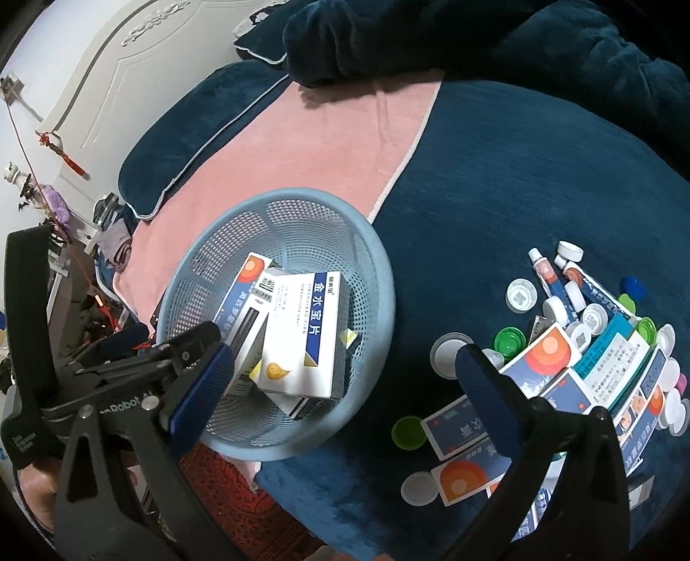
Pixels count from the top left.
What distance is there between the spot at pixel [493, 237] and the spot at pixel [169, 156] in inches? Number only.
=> 27.3
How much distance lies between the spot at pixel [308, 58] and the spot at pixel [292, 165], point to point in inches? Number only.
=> 8.1
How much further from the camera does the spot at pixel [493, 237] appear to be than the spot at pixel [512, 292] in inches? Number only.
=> 1.5
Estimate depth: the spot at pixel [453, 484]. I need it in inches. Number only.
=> 5.2
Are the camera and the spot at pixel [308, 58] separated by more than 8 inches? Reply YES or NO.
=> YES
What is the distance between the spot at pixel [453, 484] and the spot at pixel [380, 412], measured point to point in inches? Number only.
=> 3.6
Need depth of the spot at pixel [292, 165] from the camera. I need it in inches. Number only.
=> 16.0
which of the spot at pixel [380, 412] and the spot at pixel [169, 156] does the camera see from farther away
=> spot at pixel [169, 156]
